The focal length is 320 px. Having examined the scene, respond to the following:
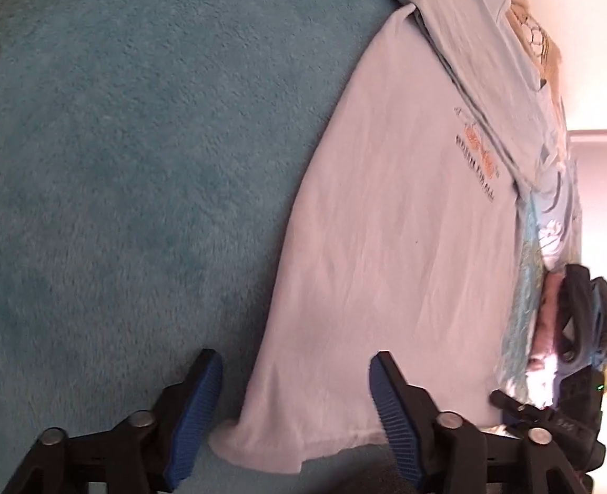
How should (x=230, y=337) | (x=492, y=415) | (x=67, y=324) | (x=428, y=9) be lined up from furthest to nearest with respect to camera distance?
1. (x=492, y=415)
2. (x=428, y=9)
3. (x=230, y=337)
4. (x=67, y=324)

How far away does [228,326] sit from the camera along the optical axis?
0.15 meters

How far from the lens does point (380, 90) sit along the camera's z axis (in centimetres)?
20.6

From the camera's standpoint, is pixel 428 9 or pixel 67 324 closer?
pixel 67 324

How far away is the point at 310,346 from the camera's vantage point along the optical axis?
0.17 m

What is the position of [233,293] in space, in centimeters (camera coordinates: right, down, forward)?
(-3.4, 2.2, 15.5)

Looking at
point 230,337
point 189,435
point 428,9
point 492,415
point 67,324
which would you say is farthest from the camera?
point 492,415

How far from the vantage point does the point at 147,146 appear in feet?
0.42

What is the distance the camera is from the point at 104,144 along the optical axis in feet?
0.37

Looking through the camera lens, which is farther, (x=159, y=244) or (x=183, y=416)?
(x=159, y=244)

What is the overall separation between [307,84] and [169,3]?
3.89 inches

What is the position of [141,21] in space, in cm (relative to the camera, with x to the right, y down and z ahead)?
(-8.0, -11.6, 11.9)

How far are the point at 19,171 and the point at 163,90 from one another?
7.6 cm

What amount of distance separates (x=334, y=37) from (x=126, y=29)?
0.14m

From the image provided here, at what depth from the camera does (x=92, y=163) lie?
111 mm

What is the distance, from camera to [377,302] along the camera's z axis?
0.20 metres

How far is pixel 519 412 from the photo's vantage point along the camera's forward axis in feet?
1.23

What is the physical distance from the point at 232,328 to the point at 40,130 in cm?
13.1

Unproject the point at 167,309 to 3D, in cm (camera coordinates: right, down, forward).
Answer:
(-6.0, 2.7, 13.3)

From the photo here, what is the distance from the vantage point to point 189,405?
3.22 inches

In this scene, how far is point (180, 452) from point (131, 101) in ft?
0.45

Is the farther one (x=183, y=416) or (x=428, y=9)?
(x=428, y=9)

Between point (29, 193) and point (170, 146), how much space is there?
2.65 inches
